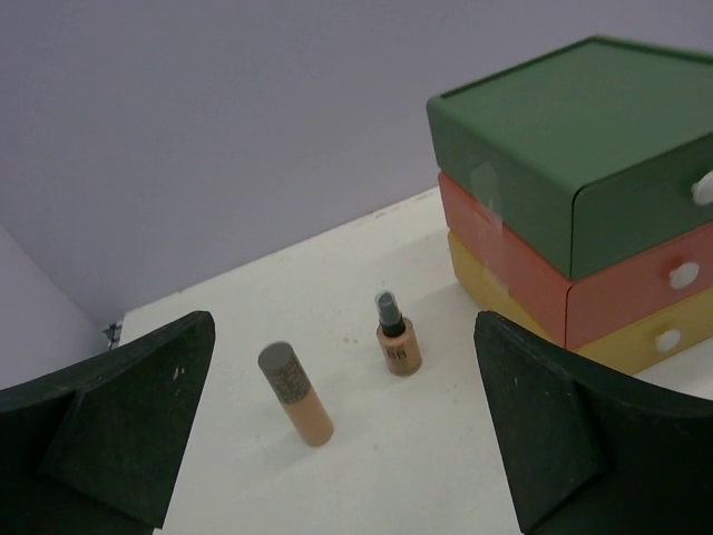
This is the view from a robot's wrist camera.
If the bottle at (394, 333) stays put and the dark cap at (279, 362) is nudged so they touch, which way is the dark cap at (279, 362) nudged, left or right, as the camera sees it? right
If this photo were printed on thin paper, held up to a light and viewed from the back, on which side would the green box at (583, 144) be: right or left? left
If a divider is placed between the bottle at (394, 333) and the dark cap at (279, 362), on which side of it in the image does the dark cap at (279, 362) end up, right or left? left
